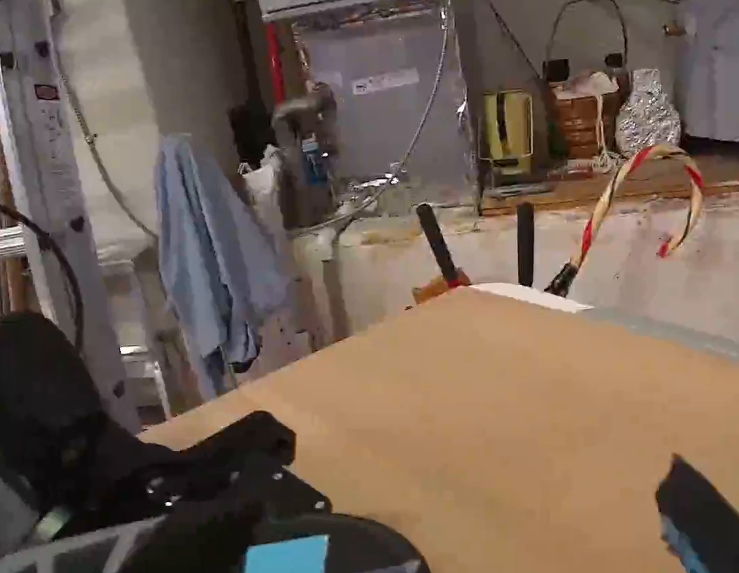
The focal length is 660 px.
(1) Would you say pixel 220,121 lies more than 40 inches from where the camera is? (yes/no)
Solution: yes
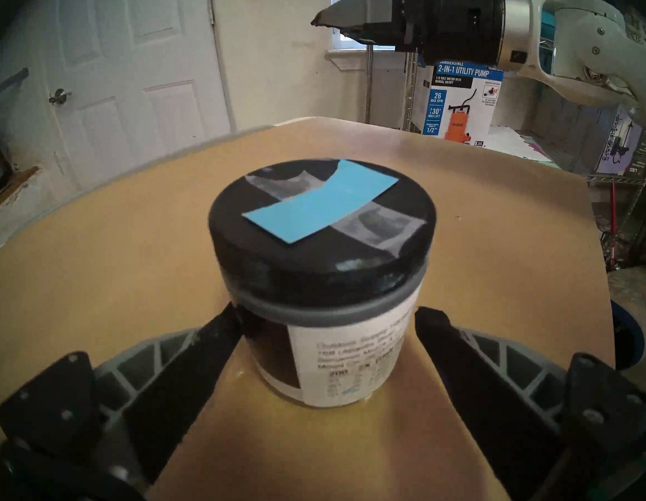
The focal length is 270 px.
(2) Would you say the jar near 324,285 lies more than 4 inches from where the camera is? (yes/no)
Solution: no
